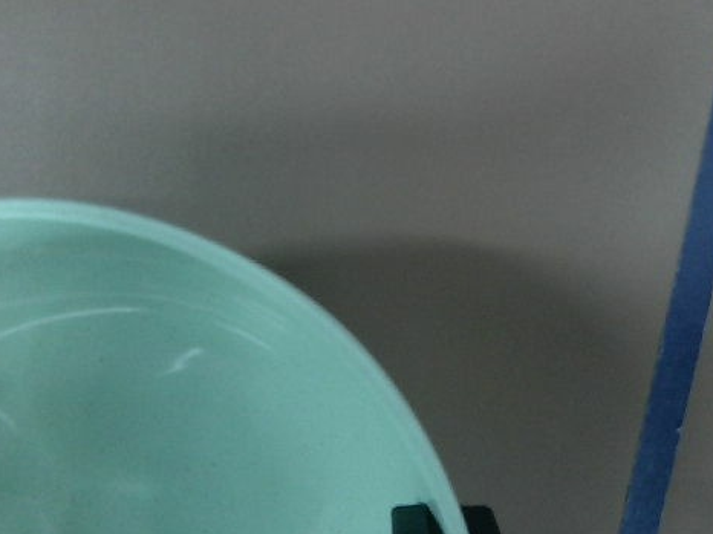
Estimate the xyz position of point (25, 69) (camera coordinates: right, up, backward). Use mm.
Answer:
(-84, 50, -186)

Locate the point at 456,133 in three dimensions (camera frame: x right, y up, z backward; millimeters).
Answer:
(25, 33, -175)

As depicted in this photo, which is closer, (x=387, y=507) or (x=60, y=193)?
(x=387, y=507)

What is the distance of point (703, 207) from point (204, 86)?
0.126 meters

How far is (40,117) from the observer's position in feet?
0.613

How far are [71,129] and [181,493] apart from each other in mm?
97

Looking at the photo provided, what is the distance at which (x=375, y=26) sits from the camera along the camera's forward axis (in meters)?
0.175

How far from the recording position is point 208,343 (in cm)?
17.4

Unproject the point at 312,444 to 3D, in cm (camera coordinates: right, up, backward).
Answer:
(-1.1, -4.4, -17.3)

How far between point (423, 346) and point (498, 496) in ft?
0.145

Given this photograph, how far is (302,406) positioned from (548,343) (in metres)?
0.063

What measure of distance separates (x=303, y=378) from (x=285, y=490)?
0.094ft

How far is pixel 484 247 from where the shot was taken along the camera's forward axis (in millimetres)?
176

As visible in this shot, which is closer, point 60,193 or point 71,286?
point 71,286

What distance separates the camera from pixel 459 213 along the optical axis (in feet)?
0.578

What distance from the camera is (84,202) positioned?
18.7 cm

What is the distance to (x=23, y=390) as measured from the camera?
0.177 metres

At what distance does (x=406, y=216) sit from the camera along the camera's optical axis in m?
0.178

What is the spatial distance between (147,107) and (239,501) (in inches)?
4.00

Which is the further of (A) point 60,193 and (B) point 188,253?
(A) point 60,193

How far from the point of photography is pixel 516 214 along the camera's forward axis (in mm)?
175
